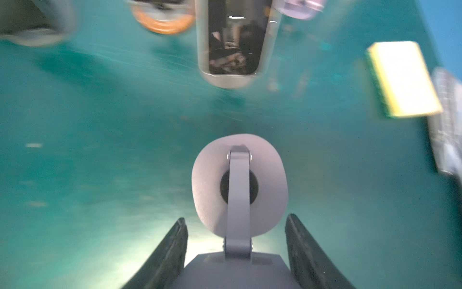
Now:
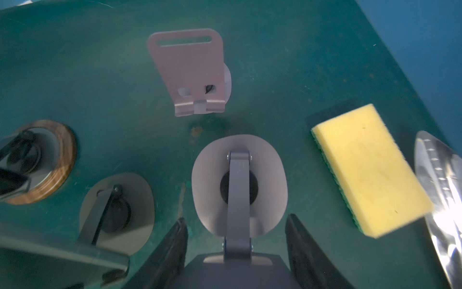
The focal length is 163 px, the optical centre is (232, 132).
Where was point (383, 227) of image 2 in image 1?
[408, 109]
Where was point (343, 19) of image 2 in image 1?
out of view
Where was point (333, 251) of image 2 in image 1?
[370, 123]
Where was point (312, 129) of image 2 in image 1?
[370, 47]
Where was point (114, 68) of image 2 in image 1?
out of view
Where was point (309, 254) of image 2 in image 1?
on the gripper
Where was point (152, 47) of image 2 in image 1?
out of view
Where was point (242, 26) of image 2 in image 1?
out of view
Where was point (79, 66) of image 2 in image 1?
out of view
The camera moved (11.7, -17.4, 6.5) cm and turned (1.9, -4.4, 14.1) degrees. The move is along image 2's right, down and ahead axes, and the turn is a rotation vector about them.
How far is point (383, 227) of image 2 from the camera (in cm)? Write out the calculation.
Match in image 1: (408, 109)
Lens distortion: small, but non-square pixels can throw off triangulation
Estimated depth ~ 15.7 cm
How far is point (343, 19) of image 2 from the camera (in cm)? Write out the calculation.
Match in image 1: out of view, so can't triangulate
Estimated depth ~ 25.3 cm
